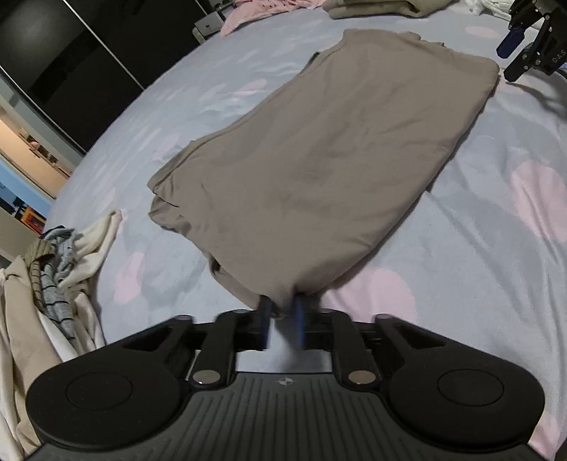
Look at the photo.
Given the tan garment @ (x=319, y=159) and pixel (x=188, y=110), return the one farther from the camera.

Pixel (x=188, y=110).

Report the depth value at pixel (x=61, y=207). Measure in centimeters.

82.6 cm.

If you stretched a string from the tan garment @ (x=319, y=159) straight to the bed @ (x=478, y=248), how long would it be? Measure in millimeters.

144 mm.

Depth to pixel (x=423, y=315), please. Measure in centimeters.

13.5 cm.

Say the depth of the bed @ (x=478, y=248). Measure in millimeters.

136 mm.

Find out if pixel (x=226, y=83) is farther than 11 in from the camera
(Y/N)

Y.

